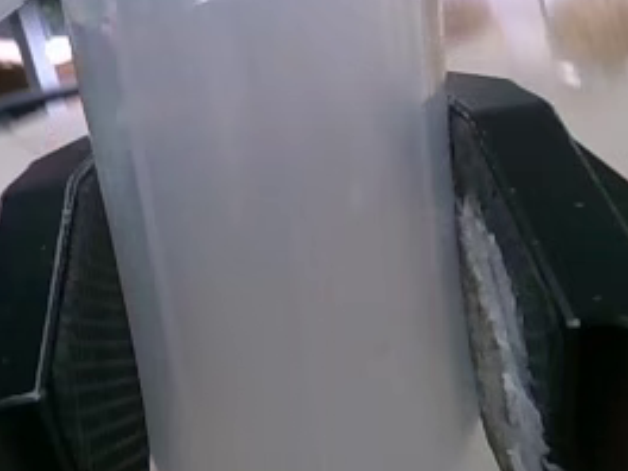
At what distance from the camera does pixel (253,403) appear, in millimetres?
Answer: 84
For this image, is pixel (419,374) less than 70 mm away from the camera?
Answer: no
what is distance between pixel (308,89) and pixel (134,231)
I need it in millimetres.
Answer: 20
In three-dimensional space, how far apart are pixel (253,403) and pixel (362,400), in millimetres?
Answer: 10
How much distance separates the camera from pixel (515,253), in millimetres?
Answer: 71
